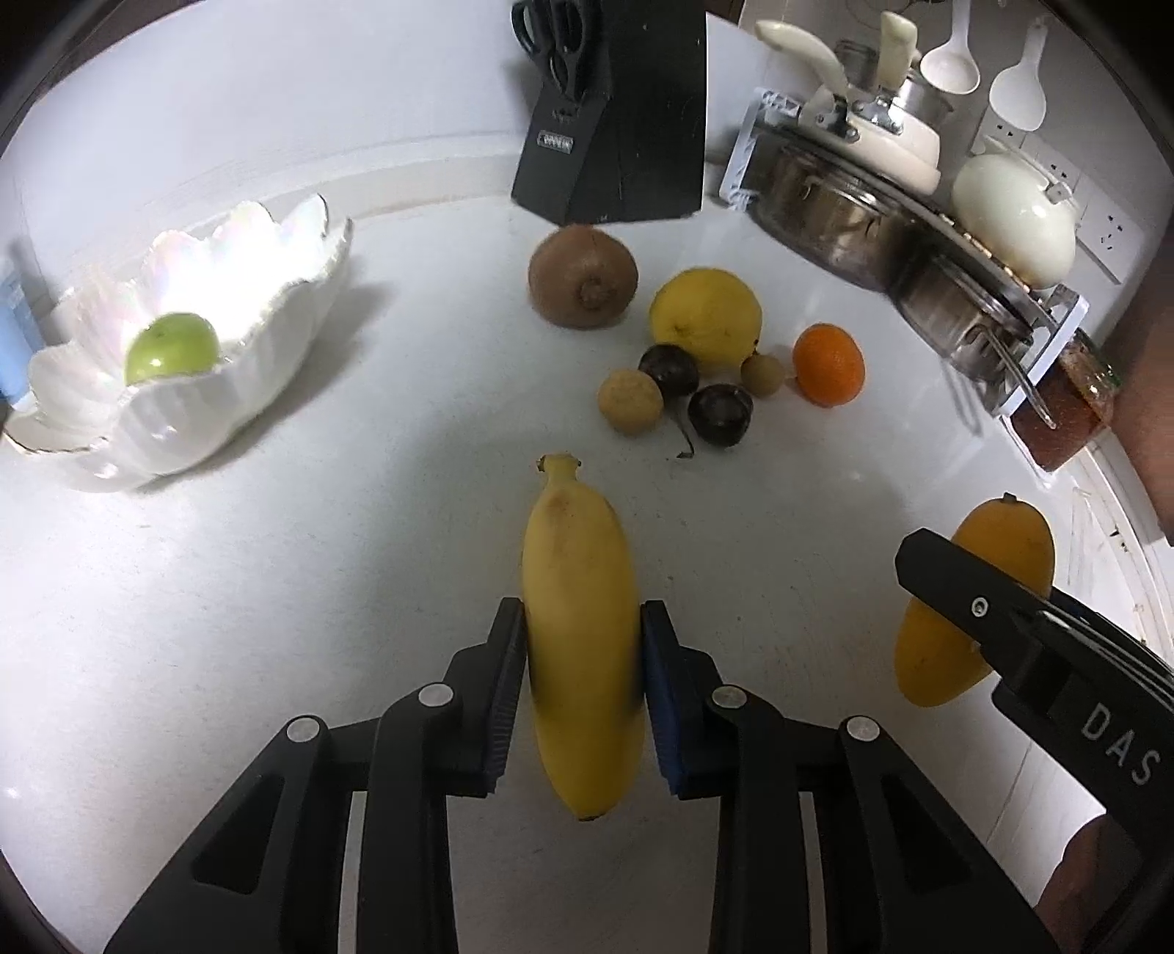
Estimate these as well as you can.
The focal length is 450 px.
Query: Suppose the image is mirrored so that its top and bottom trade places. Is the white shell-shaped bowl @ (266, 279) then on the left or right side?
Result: left
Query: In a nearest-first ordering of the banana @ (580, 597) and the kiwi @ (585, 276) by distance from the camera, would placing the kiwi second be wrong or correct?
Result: correct
